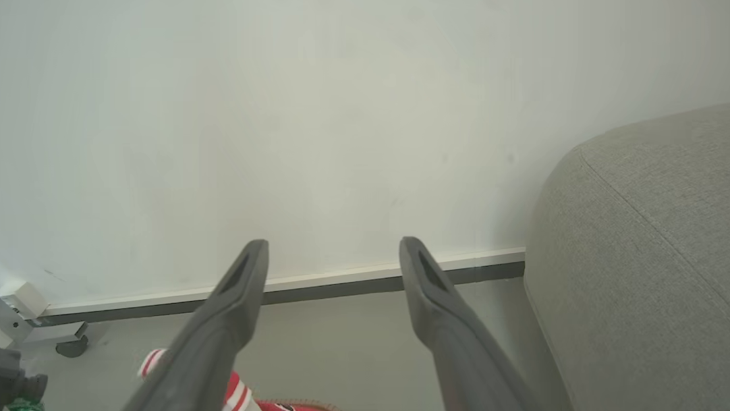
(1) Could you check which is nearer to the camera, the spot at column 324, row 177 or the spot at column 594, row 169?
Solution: the spot at column 594, row 169
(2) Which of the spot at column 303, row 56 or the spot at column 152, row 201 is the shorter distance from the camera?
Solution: the spot at column 303, row 56
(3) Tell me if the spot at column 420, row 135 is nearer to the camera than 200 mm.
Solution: nope
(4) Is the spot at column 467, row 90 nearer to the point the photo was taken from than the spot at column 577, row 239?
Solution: nope
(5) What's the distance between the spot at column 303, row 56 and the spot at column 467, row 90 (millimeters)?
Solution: 218 mm
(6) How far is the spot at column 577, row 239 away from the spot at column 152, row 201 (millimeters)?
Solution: 640 mm
